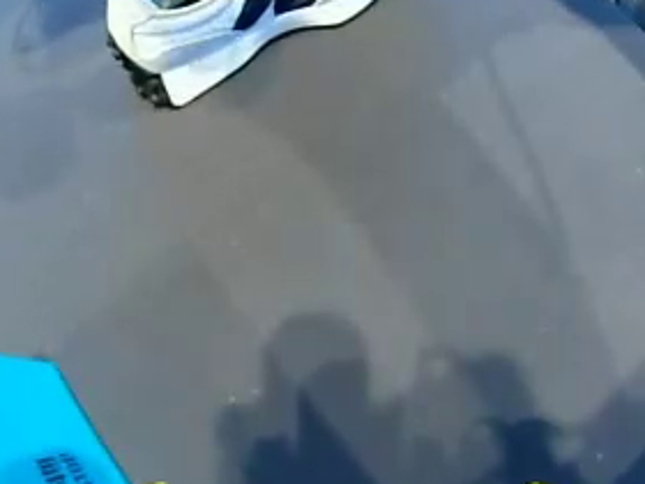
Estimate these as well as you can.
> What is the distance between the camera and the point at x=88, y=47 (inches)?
16.3 inches.
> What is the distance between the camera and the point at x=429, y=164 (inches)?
14.3 inches.
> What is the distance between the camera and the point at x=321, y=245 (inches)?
13.7 inches.
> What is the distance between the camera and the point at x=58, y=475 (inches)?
9.1 inches.
